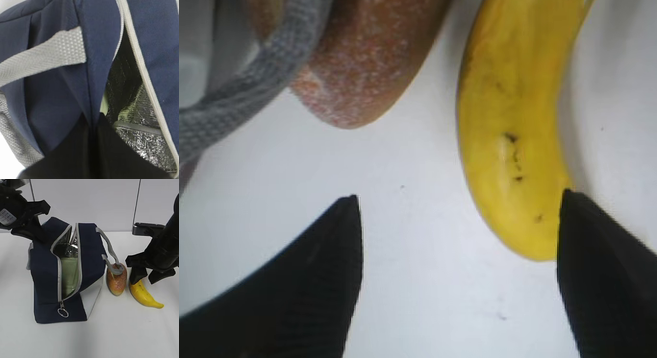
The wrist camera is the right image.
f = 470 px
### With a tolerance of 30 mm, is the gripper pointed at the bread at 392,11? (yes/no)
no

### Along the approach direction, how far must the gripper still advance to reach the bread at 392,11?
Still 4.7 cm.

